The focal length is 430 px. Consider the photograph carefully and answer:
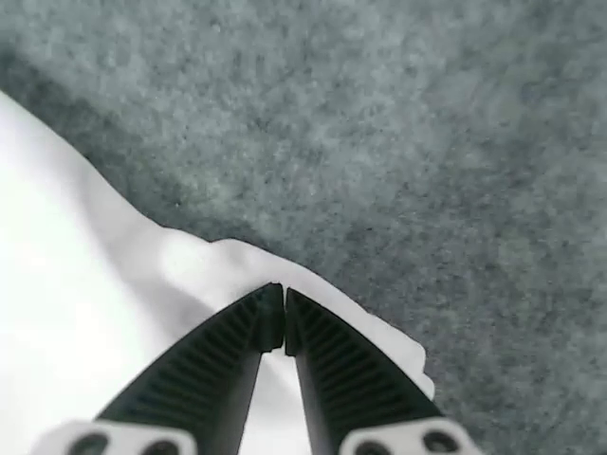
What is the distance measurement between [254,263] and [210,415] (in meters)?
0.050

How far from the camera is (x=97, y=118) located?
4.54 inches

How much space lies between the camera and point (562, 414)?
0.153 m

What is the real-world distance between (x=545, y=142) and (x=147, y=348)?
0.442 ft

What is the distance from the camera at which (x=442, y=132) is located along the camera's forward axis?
0.128 meters

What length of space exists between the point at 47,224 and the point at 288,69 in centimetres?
7.8

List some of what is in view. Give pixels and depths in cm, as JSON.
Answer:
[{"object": "white shirt", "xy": [86, 314], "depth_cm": 12.4}]

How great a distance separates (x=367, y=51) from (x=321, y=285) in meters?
0.070

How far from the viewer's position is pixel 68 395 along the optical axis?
0.424ft

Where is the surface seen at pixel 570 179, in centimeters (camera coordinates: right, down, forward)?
(8.1, -1.5, 13.5)

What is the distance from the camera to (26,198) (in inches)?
4.53

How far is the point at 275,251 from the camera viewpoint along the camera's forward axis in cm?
12.9

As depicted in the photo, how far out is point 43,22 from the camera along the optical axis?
0.109m

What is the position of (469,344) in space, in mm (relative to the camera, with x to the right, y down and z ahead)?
(52, 39, 143)

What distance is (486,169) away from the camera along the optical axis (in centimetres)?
13.1
